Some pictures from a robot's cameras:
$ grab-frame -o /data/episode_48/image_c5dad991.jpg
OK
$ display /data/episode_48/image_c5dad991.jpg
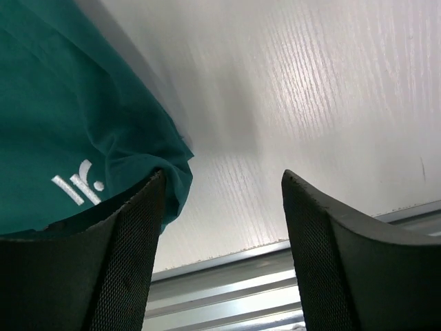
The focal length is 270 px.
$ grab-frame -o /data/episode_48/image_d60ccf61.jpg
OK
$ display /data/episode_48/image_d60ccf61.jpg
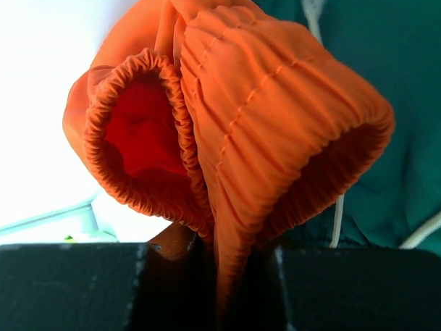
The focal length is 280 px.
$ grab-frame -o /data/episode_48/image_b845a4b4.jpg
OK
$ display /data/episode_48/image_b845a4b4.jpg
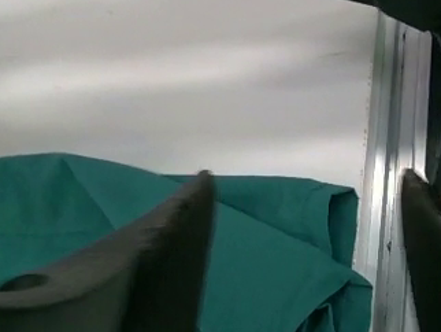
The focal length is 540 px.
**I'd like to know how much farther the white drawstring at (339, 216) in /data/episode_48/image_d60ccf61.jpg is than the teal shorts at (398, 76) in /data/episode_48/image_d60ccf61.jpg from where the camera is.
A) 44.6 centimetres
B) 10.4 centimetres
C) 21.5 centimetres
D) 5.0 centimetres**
D

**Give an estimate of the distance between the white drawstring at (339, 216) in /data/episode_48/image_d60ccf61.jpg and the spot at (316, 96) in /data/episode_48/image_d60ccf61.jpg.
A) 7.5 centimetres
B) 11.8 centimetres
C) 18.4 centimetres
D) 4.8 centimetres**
C

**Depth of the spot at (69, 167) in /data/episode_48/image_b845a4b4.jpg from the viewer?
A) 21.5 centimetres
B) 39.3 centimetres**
B

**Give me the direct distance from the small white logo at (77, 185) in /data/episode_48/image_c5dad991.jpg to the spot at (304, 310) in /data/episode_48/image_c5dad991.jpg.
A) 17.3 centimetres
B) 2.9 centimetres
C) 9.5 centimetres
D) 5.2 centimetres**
A

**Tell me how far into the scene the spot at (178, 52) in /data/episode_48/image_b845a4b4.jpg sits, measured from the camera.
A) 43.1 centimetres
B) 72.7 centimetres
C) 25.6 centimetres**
A

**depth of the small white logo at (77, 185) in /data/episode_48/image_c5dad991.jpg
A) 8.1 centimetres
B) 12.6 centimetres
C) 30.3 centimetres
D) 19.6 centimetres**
D

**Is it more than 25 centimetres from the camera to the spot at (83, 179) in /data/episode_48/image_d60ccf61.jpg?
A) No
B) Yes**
B

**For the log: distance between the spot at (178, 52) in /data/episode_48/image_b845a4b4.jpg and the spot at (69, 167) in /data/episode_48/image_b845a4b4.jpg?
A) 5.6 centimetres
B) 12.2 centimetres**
B

